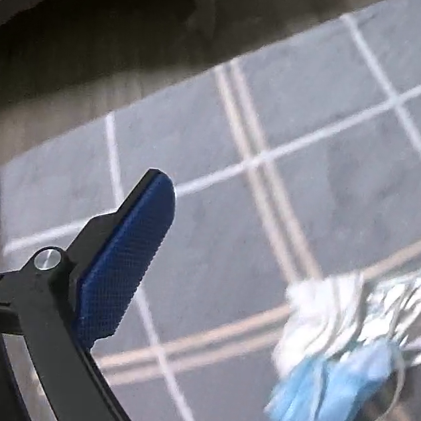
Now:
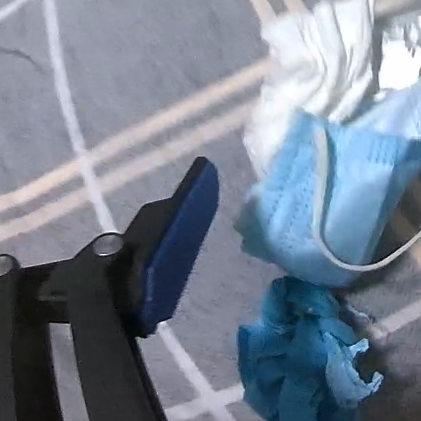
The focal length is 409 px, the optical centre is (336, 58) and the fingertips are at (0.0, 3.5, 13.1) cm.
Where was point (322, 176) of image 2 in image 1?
[318, 391]
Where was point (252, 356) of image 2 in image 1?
out of view
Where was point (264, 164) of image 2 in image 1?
[285, 374]
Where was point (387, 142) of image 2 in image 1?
[356, 379]
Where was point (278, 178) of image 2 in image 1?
[293, 387]
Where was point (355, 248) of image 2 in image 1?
out of view
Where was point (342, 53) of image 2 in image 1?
[339, 312]
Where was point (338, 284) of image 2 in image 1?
out of view
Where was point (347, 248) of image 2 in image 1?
out of view
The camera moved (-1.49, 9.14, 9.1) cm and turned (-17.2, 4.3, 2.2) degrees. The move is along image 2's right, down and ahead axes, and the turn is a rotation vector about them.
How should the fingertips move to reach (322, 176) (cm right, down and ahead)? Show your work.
Match in image 1: (318, 391)
Lens distortion: too large to triangulate
Depth by eye ≈ 13.0 cm
Right of the camera ≈ -0.5 cm
Down from the camera ≈ 3.9 cm
From the fingertips = (right, down, depth) - fingertips = (-0.5, 3.9, 13.0) - (0.0, 3.5, 13.1) = (-0.5, 0.4, -0.1) cm
Would closing now pinch that exact spot? yes
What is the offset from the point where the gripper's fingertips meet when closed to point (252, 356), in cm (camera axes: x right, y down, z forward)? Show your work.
Match in image 1: out of view, so can't triangulate
Depth by eye ≈ 12.0 cm
Right of the camera ≈ -3.2 cm
Down from the camera ≈ 11.1 cm
From the fingertips = (right, down, depth) - fingertips = (-3.2, 11.1, 12.0) - (0.0, 3.5, 13.1) = (-3.2, 7.6, -1.1) cm
Would closing now pinch that exact spot? no
